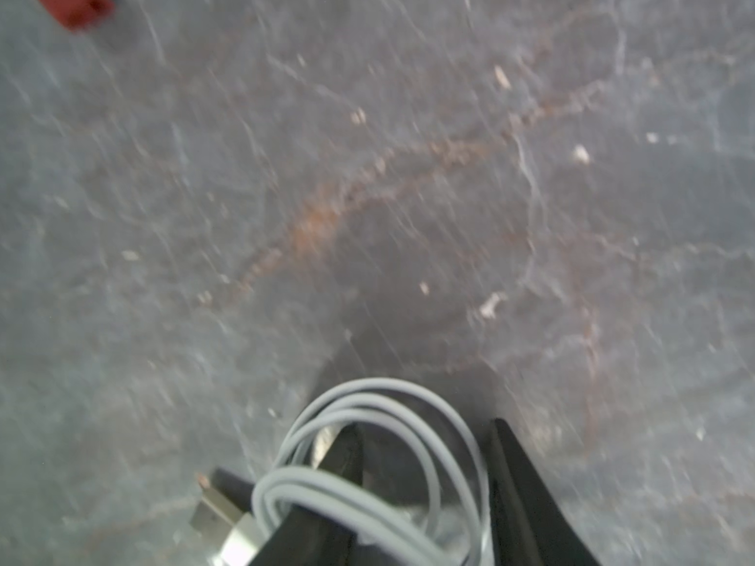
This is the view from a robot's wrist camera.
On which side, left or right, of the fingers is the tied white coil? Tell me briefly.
The answer is left.

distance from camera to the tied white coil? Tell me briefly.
2.9 inches from the camera.

